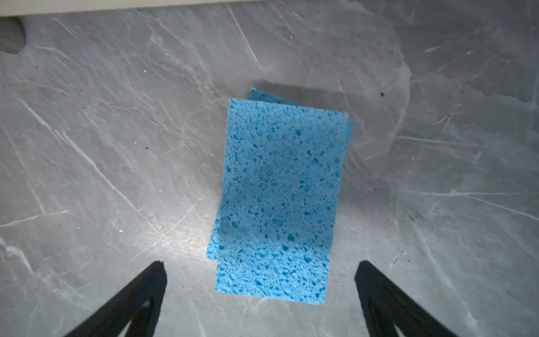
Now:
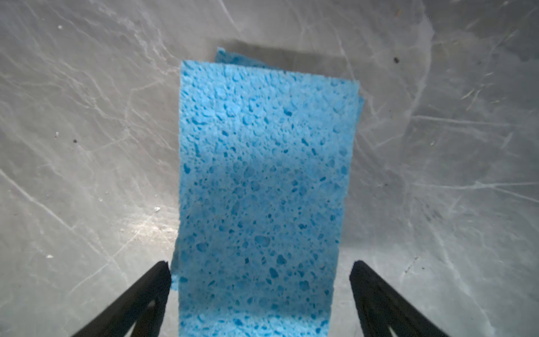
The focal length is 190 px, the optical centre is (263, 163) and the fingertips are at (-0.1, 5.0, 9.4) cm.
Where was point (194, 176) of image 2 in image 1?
[233, 174]
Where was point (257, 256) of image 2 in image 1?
[273, 233]
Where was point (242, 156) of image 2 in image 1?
[266, 162]
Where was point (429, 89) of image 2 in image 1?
[409, 116]
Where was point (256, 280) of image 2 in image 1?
[272, 251]
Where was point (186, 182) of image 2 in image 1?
[227, 178]
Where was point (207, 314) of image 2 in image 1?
[236, 274]
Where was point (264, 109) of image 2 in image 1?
[282, 130]
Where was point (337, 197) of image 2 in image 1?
[332, 193]
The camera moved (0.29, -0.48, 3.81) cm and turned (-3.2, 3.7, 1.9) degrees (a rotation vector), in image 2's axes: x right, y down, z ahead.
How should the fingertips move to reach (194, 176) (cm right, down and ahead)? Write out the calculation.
Same point in image 1: (233, 174)
Lens distortion: small
Without the rotation = (233, 174) rotated by (3.2, -3.7, -1.9) degrees = (221, 165)
Shift in x = 221 - 194 = 27 px
Pixels from centre = 221 - 263 = -42 px
Depth = (focal length · move right - pixels from centre · move ahead) / shift = (190 · 0.29 - (-42) · 3.81) / 27 = (55.1 - (-160.02)) / 27 = 215.12 / 27 = 8.0 cm
Right of the camera = (x - centre x) · depth / focal length = (194 - 263) · 8.0 / 190 = -2.9 cm
Down from the camera = (y - centre y) · depth / focal length = (176 - 163) · 8.0 / 190 = 0.5 cm
From the fingertips = (right, down, depth) - fingertips = (-2.9, 0.5, 8.0) - (-0.1, 5.0, 9.4) = (-2.8, -4.5, -1.4) cm
If I closed now, would that point be between the fingertips? no
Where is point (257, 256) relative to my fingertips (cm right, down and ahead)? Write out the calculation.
Same point in image 1: (273, 233)
Lens distortion: small
Without the rotation = (273, 233) rotated by (3.2, -3.7, -1.9) degrees = (263, 221)
Shift in y = 221 - 256 = -35 px
Pixels from centre = 221 - 163 = 58 px
Depth = (focal length · move down - pixels from centre · move ahead) / shift = (190 · (-0.48) - 58 · 3.81) / (-35) = (-91.2 - 220.98) / (-35) = -312.18 / (-35) = 8.9 cm
Right of the camera ≈ -0.3 cm
Down from the camera ≈ 4.1 cm
From the fingertips = (right, down, depth) - fingertips = (-0.3, 4.1, 8.9) - (-0.1, 5.0, 9.4) = (-0.2, -0.9, -0.5) cm
If I closed now, would that point be between the fingertips? maybe
